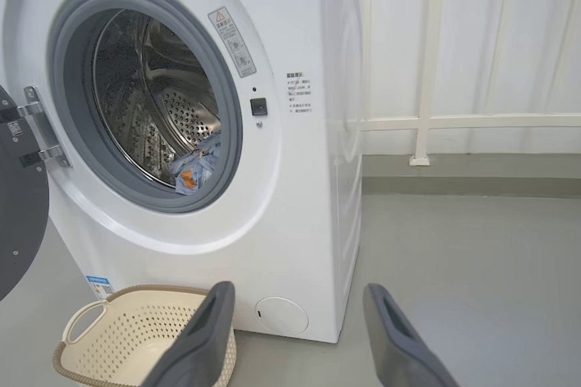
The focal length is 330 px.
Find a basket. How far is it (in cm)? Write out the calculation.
Position in the image: (107, 359)
Opposite edges: (79, 385), (156, 285)
Size in pixels = √((156 - 79)² + (385 - 285)²) = 126 px
Physical size ≈ 22.7 cm
Distance = focal length · physical size / size in pixels = 330 · 22.7 / 126 = 59.5 cm
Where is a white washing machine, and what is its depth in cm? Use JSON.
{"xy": [110, 80], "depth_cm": 59.8}
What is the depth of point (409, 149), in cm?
121.2
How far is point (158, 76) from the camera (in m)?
0.730
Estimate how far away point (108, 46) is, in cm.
54.0
